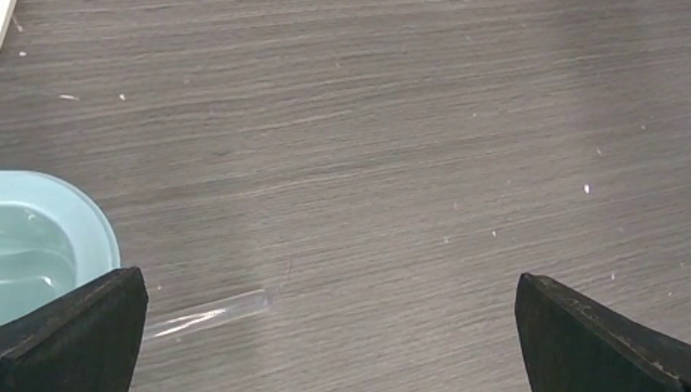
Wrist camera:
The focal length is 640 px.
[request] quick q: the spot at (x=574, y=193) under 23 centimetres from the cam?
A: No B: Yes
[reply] A
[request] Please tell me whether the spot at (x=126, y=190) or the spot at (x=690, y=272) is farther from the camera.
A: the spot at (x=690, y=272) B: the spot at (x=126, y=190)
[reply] A
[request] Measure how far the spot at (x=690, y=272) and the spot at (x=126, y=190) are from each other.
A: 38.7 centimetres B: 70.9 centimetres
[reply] A
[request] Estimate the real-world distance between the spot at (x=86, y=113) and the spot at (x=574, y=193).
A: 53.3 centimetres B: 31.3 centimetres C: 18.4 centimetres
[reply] B
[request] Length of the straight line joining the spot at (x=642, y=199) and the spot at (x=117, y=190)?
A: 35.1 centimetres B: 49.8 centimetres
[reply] A
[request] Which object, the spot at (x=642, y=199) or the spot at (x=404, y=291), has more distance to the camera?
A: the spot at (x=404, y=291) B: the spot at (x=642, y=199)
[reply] B
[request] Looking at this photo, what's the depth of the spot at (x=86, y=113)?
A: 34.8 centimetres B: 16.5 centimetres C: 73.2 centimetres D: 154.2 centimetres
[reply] A
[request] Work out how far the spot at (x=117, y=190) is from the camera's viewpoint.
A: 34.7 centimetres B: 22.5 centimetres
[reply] A
